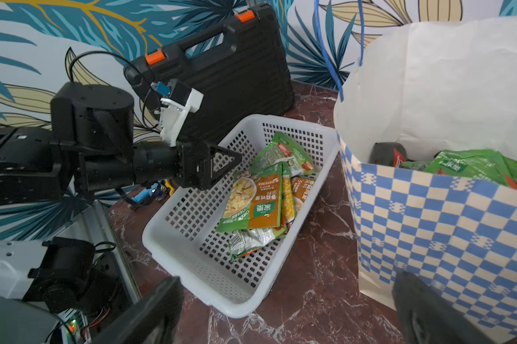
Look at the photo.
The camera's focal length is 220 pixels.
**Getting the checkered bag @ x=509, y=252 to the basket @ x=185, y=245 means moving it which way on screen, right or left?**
left

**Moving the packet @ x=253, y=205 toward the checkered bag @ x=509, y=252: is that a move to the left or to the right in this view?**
right

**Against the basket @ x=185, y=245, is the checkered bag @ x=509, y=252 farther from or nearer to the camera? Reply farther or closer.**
closer

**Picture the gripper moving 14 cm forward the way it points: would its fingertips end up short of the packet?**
yep

